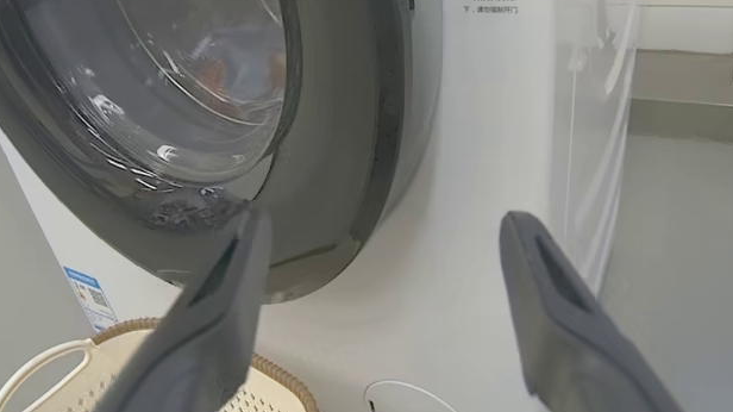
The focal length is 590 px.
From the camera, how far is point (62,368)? 58.9 cm
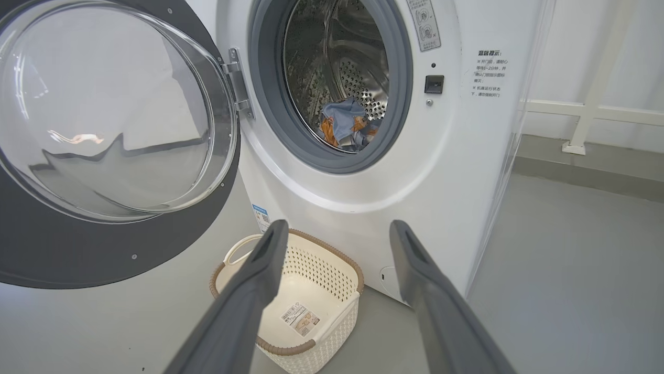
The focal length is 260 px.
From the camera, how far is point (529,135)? 102.9 cm
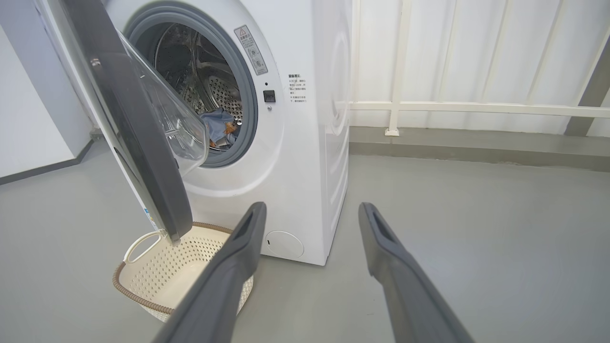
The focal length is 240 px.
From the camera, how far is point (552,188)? 85.9 cm
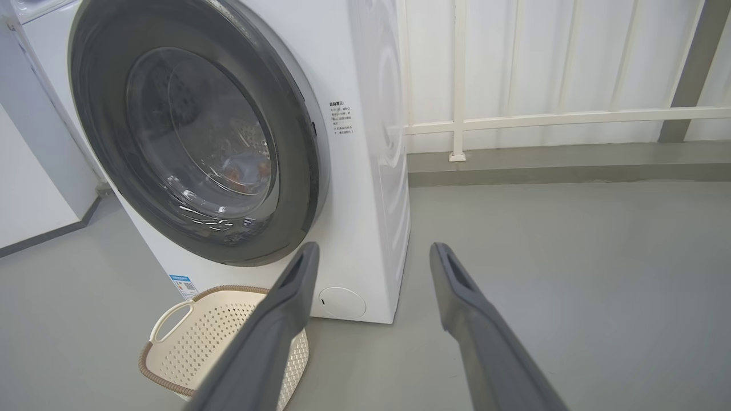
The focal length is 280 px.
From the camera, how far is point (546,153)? 121.8 cm
